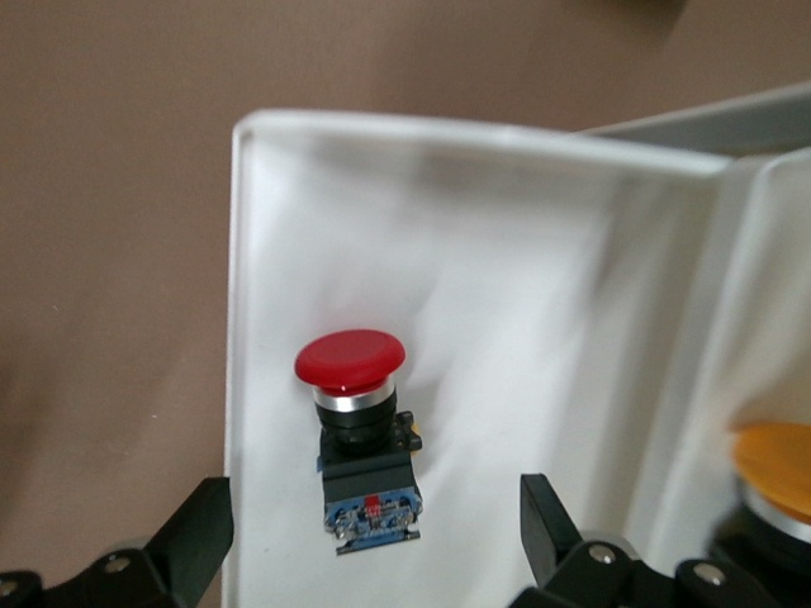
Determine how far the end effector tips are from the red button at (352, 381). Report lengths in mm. 35
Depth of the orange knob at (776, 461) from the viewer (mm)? 238
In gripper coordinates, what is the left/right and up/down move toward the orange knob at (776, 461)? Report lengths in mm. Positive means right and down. [192, 25]
